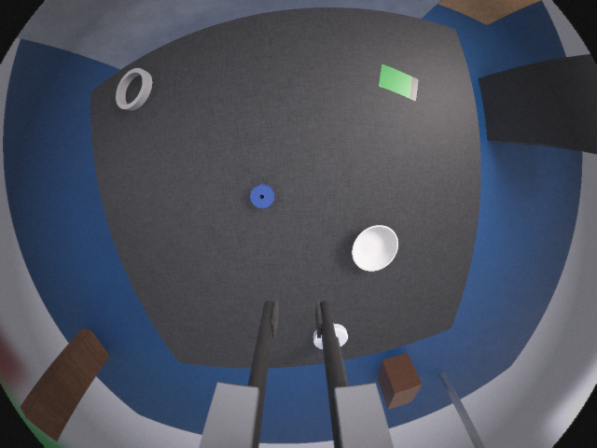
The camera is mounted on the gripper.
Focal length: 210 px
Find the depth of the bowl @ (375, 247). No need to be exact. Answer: 17 in
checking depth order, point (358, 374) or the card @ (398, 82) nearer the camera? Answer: the card @ (398, 82)
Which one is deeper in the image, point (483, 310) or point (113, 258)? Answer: point (483, 310)
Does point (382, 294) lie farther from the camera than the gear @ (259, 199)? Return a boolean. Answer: true
